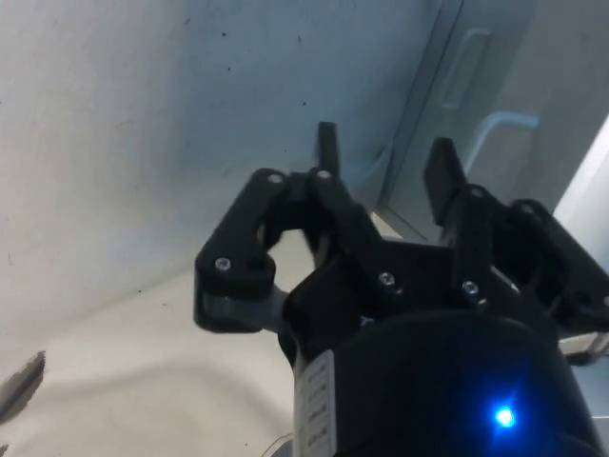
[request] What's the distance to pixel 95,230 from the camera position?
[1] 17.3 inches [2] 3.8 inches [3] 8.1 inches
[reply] 1
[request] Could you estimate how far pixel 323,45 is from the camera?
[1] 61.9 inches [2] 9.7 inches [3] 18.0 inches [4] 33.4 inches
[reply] 3
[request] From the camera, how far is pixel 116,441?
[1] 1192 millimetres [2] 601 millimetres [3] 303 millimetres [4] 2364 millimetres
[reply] 2
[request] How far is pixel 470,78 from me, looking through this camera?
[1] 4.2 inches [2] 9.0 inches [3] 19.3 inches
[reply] 3
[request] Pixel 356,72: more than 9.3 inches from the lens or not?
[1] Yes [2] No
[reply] 1
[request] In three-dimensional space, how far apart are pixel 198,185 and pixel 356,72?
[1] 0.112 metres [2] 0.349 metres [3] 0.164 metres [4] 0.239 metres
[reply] 3
